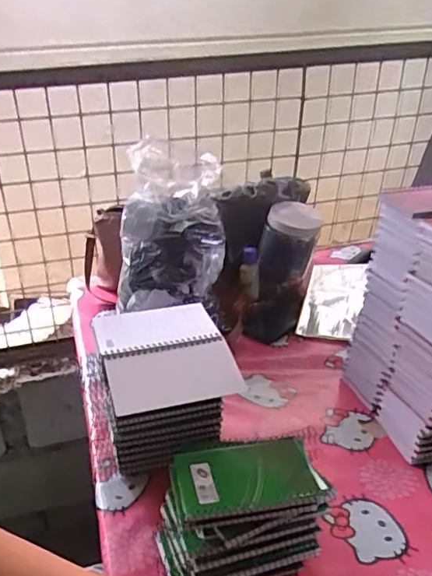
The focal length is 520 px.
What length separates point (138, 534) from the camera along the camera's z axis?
1.724 feet

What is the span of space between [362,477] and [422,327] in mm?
192

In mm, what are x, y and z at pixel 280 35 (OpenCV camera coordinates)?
(276, -1115, 2536)

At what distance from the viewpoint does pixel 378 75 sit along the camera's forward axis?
1.12 m

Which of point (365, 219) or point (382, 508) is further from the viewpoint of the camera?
point (365, 219)

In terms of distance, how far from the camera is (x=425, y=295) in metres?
0.59

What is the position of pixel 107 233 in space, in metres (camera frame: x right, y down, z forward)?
(-0.206, -0.099, 0.982)

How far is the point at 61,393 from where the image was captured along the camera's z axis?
1111 millimetres

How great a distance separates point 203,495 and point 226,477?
0.04m

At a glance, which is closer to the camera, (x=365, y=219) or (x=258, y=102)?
(x=258, y=102)

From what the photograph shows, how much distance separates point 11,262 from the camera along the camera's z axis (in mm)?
1025

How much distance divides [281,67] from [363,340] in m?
0.55

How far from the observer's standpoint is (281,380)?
78.6cm

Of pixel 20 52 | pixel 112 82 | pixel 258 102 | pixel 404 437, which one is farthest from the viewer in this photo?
pixel 20 52

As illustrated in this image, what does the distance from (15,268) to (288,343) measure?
0.57 meters

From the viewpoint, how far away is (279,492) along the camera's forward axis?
0.49m

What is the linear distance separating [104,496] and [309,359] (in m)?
0.41

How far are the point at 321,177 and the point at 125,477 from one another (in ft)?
2.67

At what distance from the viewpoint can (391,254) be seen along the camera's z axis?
25.97 inches

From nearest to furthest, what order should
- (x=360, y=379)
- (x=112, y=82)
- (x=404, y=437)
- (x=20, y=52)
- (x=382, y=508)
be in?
(x=382, y=508) → (x=404, y=437) → (x=360, y=379) → (x=112, y=82) → (x=20, y=52)

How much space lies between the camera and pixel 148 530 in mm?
531

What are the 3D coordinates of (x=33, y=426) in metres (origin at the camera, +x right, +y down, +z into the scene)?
(-0.419, 0.319, 1.121)

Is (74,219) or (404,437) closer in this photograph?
(404,437)
